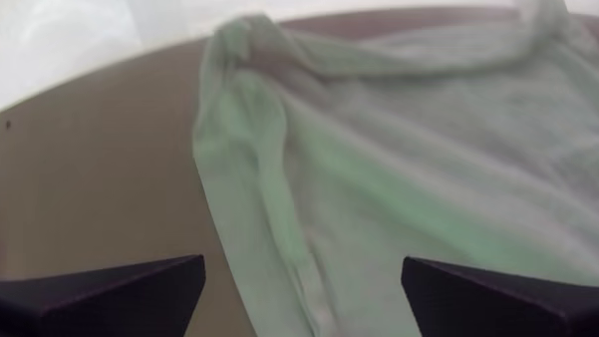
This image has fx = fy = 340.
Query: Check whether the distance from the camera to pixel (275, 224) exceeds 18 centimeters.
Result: yes
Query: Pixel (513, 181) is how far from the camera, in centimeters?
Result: 26.2 centimeters
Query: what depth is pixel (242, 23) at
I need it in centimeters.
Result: 24.4 centimeters
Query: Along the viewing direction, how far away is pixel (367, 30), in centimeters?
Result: 32.5 centimeters
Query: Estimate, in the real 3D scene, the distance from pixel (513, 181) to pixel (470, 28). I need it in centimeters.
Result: 19.9 centimeters
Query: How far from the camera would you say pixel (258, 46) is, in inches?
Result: 11.0 inches
